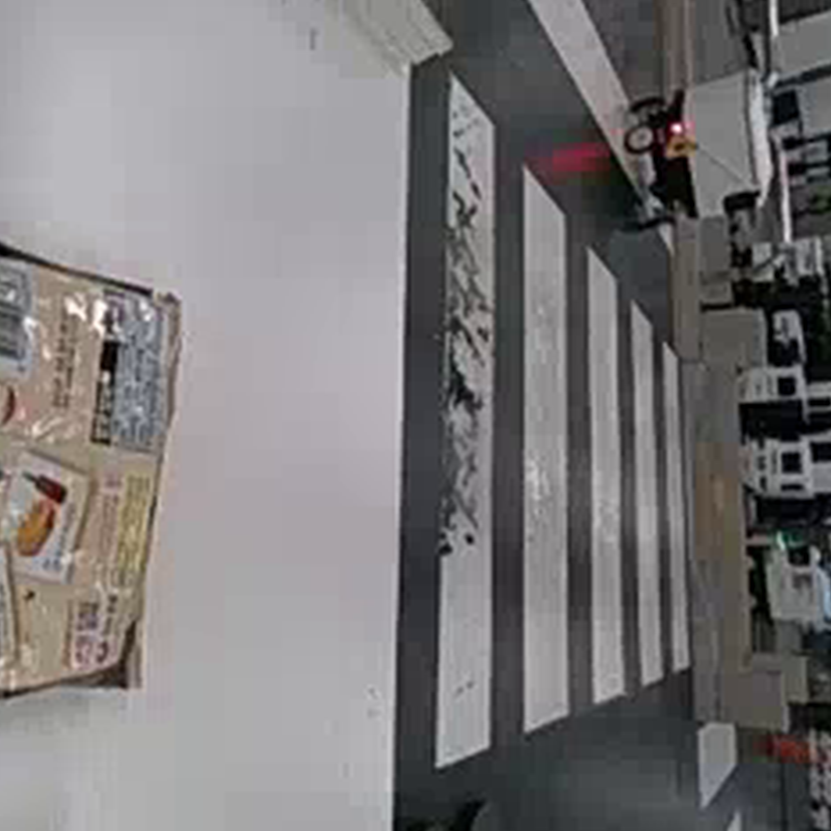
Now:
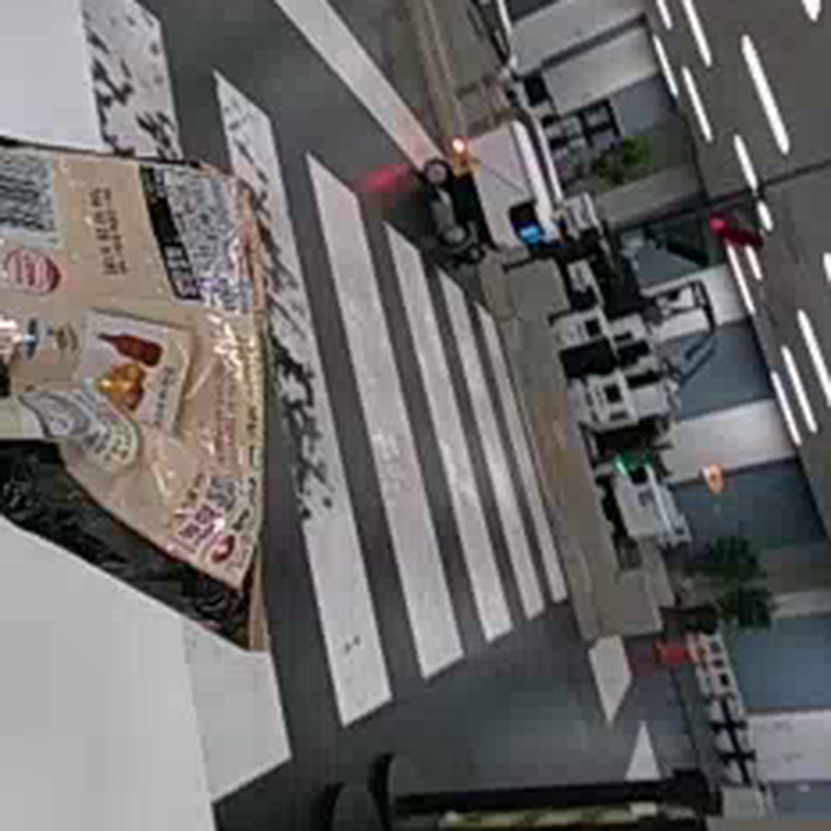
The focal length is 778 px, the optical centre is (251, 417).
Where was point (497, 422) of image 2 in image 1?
[657, 475]
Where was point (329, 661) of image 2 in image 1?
[438, 701]
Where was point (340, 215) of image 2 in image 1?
[544, 237]
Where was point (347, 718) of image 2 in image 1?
[442, 761]
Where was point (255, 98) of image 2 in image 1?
[484, 104]
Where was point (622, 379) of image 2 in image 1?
[806, 448]
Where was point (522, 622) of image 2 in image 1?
[636, 688]
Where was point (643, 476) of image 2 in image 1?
[805, 556]
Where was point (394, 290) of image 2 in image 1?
[581, 324]
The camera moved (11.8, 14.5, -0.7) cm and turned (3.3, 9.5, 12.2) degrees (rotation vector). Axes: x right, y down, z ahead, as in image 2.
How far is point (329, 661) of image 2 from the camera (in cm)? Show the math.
In image 1: (438, 701)
Lens distortion: small
Corrected for the turn = (438, 701) rotated by (-3.3, -9.5, -12.2) degrees = (368, 710)
Parallax in y = 710 - 661 = 49 px
Pixels from centre = 710 - 417 = 293 px
Depth = (focal length * move down - pixels from centre * move ahead) / parallax = (778 * 14.5 - 293 * (-0.7)) / 49 = (11281 - (-205.1)) / 49 = 11486.1 / 49 = 234.4 cm
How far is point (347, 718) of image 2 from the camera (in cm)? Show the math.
In image 1: (442, 761)
Lens distortion: small
Corrected for the turn = (442, 761) rotated by (-3.3, -9.5, -12.2) degrees = (385, 768)
Parallax in y = 768 - 718 = 50 px
Pixels from centre = 768 - 417 = 351 px
Depth = (focal length * move down - pixels from centre * move ahead) / parallax = (778 * 14.5 - 351 * (-0.7)) / 50 = (11281 - (-245.7)) / 50 = 11526.7 / 50 = 230.5 cm
